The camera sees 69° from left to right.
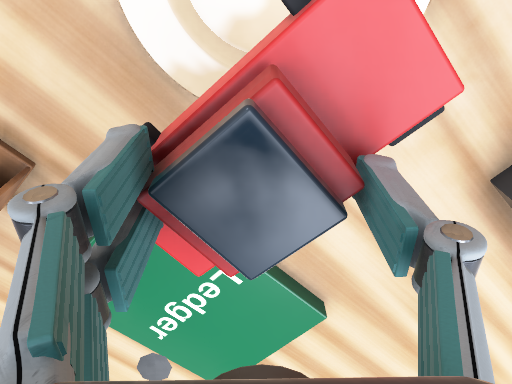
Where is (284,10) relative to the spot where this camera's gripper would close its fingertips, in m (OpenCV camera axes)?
(0.019, -0.120, 0.109)

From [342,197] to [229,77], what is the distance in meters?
0.061

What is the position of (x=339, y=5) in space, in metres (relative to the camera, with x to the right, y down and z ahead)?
(0.027, -0.061, 0.121)

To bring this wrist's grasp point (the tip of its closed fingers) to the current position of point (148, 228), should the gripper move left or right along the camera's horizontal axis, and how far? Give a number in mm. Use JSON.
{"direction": "left", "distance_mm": 39}

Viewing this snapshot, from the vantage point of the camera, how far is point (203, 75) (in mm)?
251

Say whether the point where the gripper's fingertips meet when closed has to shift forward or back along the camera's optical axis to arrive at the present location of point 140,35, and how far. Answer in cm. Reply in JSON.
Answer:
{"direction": "forward", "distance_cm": 10.4}

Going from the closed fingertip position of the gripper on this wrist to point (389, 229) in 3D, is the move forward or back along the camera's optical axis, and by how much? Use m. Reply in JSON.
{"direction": "back", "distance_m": 0.022}

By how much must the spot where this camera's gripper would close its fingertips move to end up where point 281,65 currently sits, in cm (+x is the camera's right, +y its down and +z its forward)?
(0.9, -4.6, -0.3)

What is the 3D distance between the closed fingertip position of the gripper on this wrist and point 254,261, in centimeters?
2.4

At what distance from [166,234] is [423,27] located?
129mm

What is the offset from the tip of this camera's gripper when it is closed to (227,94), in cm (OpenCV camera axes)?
(-1.0, -3.7, 0.2)

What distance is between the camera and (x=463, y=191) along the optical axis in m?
0.319

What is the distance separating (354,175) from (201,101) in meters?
0.066

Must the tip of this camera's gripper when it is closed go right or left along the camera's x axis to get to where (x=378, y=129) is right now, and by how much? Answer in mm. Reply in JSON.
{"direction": "right", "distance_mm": 47}

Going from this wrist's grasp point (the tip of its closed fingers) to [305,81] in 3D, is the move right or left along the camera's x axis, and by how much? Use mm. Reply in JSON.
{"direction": "right", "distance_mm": 18}

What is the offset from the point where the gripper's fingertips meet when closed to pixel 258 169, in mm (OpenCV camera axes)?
(1, -8, -18)

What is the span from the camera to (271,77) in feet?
0.369

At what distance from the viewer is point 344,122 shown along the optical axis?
0.141 metres

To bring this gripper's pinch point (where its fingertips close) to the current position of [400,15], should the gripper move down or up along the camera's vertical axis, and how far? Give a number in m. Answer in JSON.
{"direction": "up", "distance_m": 0.060}

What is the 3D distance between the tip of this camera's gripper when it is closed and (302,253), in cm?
23.0
